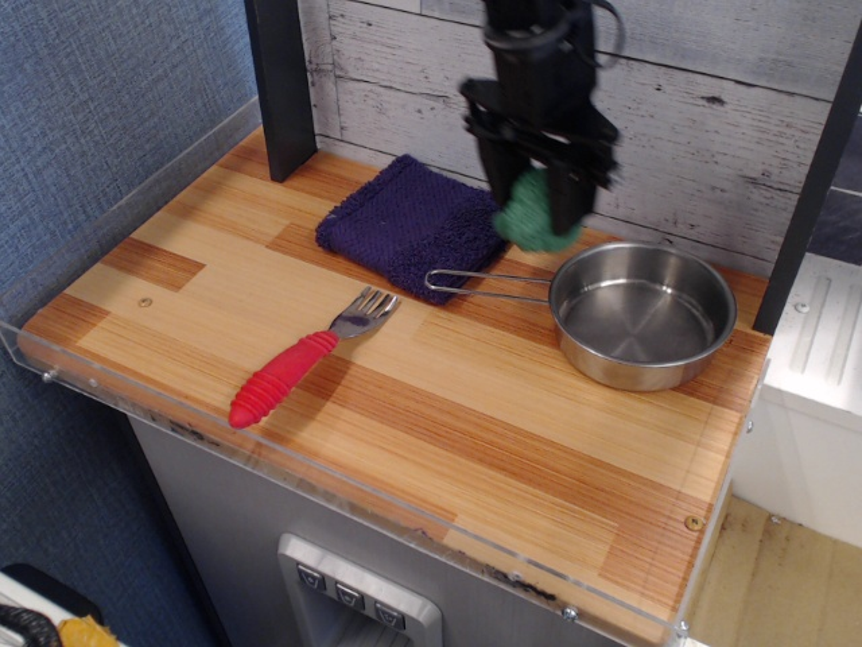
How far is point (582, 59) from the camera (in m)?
0.404
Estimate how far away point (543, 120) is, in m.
0.405
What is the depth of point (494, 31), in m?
0.383
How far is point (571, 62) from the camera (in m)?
0.400
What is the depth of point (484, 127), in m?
0.440
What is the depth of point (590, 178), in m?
0.406
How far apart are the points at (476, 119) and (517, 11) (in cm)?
8.8
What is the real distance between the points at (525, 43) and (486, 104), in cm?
5.9
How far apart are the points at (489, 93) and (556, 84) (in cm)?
4.7
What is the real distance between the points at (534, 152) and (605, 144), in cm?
5.2
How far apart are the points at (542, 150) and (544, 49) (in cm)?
5.6
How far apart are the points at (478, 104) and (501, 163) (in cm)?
3.5
